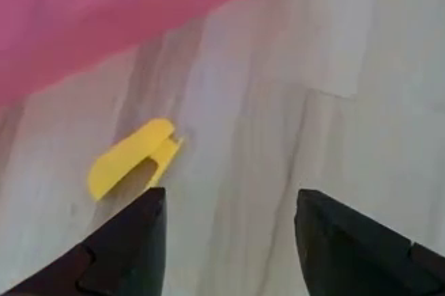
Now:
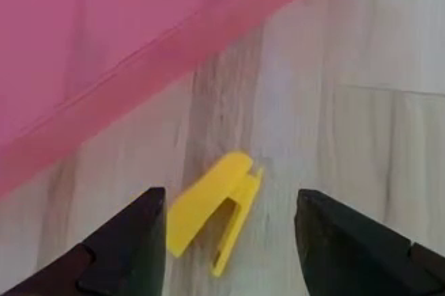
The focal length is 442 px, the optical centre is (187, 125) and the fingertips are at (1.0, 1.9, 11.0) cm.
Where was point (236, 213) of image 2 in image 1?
[154, 171]
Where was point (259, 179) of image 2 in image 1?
[178, 145]
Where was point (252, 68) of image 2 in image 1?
[190, 52]
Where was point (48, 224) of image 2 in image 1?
out of view
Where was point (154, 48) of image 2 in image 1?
[112, 4]
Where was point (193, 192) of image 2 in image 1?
[121, 147]
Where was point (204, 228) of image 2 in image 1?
[124, 179]
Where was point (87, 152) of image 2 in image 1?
[32, 102]
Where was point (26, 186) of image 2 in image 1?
out of view
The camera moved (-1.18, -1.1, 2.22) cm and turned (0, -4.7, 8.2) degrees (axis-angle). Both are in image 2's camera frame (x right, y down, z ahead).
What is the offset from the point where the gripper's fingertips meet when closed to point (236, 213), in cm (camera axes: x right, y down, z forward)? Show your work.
In image 1: (154, 171)
Lens distortion: small
Without the rotation = (154, 171) rotated by (0, 4.7, -8.2) degrees = (197, 173)
Disparity in y = 173 - 213 = -40 px
Pixels from centre = 173 - 125 = 48 px
Depth = (focal length × move down - pixels from centre × move ahead) / disparity = (442 × (-1.1) - 48 × 2.22) / (-40) = (-486.2 - 106.56) / (-40) = -592.76 / (-40) = 14.8 cm
Right of the camera = (x - centre x) × depth / focal length = (236 - 187) × 14.8 / 442 = 1.6 cm
Down from the camera = (y - centre y) × depth / focal length = (213 - 125) × 14.8 / 442 = 2.9 cm
From the fingertips = (right, down, depth) - fingertips = (1.6, 2.9, 14.8) - (1.0, 1.9, 11.0) = (0.6, 1.0, 3.8) cm
Would closing now pinch that exact spot? no
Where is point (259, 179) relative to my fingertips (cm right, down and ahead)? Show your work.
In image 1: (178, 145)
Lens distortion: small
Without the rotation = (178, 145) rotated by (0, 4.7, -8.2) degrees = (217, 144)
Disparity in x = 217 - 259 = -42 px
Pixels from centre = 217 - 187 = 30 px
Depth = (focal length × move right - pixels from centre × move ahead) / disparity = (442 × (-1.18) - 30 × 2.22) / (-42) = (-521.56 - 66.6) / (-42) = -588.16 / (-42) = 14.0 cm
Right of the camera = (x - centre x) × depth / focal length = (259 - 187) × 14.0 / 442 = 2.3 cm
Down from the camera = (y - centre y) × depth / focal length = (179 - 125) × 14.0 / 442 = 1.7 cm
From the fingertips = (right, down, depth) - fingertips = (2.3, 1.7, 14.0) - (1.0, 1.9, 11.0) = (1.3, -0.2, 3.0) cm
Would closing now pinch that exact spot? no
